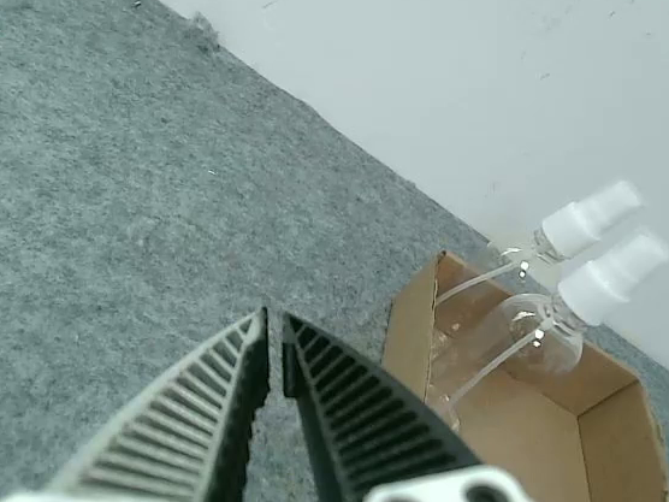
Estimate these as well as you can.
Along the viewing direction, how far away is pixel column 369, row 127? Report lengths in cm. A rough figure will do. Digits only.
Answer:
45
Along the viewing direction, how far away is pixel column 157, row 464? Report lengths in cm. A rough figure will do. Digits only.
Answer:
9
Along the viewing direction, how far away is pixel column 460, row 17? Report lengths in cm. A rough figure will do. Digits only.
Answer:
39
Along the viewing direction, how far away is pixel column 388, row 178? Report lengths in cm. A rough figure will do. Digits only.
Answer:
42
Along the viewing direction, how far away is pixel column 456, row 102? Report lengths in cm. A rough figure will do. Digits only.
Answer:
42
